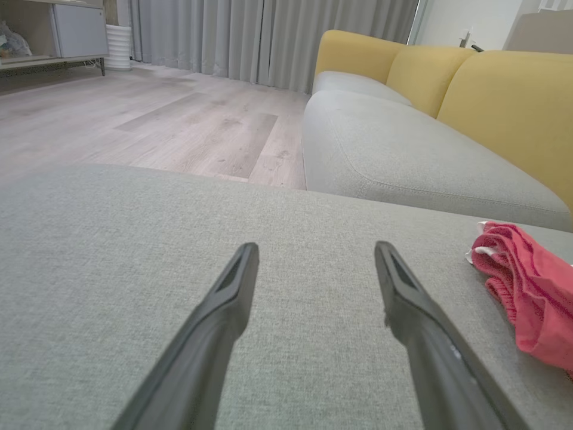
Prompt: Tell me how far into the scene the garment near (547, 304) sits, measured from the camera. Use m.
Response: 0.154

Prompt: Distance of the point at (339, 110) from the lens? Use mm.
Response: 986

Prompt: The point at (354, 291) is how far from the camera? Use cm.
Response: 20.9

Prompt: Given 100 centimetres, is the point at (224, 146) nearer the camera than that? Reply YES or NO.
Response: NO.

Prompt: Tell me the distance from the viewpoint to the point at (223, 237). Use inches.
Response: 9.9

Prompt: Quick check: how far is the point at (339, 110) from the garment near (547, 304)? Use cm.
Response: 92.6

